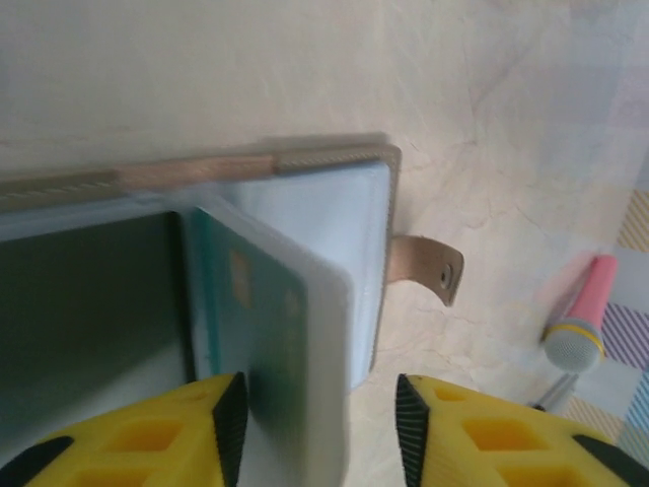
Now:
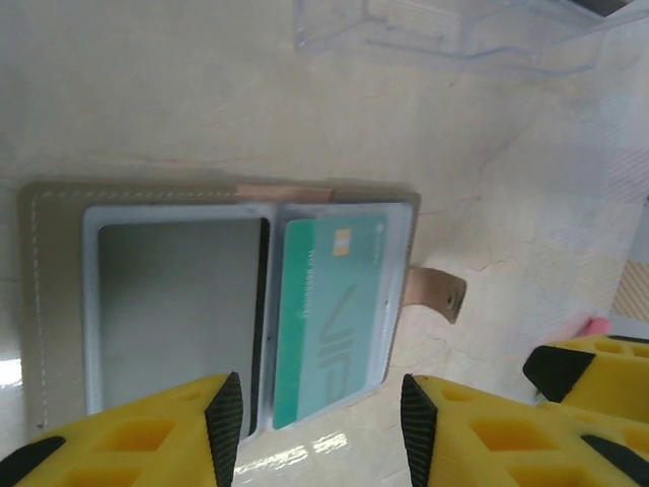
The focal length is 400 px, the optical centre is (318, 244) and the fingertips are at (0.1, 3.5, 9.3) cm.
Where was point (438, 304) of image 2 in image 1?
[430, 281]
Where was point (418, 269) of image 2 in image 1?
[403, 238]
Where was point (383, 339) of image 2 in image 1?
[365, 330]
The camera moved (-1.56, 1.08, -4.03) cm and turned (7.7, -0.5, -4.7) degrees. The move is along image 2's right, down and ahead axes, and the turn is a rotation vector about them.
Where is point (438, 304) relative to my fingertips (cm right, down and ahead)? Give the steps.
Match in image 1: (430, 281)
Lens distortion: small
With the camera's turn undone = (430, 281) rotated by (-7.7, 0.5, 4.7) degrees = (431, 346)
Parallax in y = 346 - 304 = 42 px
Pixels from centre = 346 - 244 = 102 px
Depth = (focal length * move down - pixels from centre * move ahead) / parallax = (400 * 1.08 - 102 * (-4.03)) / 42 = (432 - (-411.06)) / 42 = 843.06 / 42 = 20.1 cm
Right of the camera = (x - centre x) * depth / focal length = (438 - 318) * 20.1 / 400 = 6.0 cm
Down from the camera = (y - centre y) * depth / focal length = (304 - 244) * 20.1 / 400 = 3.0 cm
From the fingertips = (right, down, depth) - fingertips = (6.0, 3.0, 20.1) - (0.1, 3.5, 9.3) = (5.9, -0.5, 10.8) cm
Between the fingers? no
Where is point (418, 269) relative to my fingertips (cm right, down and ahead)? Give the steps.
Match in image 1: (403, 238)
Lens distortion: small
With the camera's turn undone = (403, 238) rotated by (-7.7, 0.5, 4.7) degrees = (405, 299)
Parallax in y = 299 - 269 = 30 px
Pixels from centre = 299 - 244 = 55 px
Depth = (focal length * move down - pixels from centre * move ahead) / parallax = (400 * 1.08 - 55 * (-4.03)) / 30 = (432 - (-221.65)) / 30 = 653.65 / 30 = 21.8 cm
Right of the camera = (x - centre x) * depth / focal length = (418 - 318) * 21.8 / 400 = 5.5 cm
Down from the camera = (y - centre y) * depth / focal length = (269 - 244) * 21.8 / 400 = 1.4 cm
From the fingertips = (right, down, depth) - fingertips = (5.5, 1.4, 21.8) - (0.1, 3.5, 9.3) = (5.4, -2.1, 12.5) cm
Between the fingers? no
